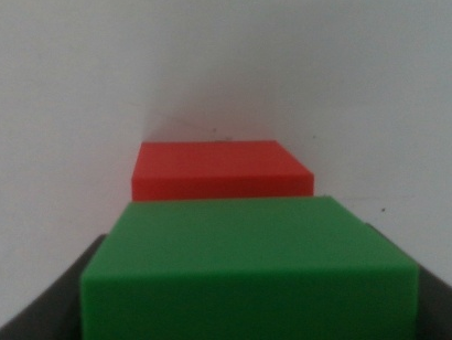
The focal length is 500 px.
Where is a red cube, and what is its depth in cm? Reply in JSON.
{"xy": [223, 170], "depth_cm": 14.7}
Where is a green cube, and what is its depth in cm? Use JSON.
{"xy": [247, 264], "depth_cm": 8.7}
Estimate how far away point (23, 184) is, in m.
0.173
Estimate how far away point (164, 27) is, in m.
0.169
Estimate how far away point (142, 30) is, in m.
0.168
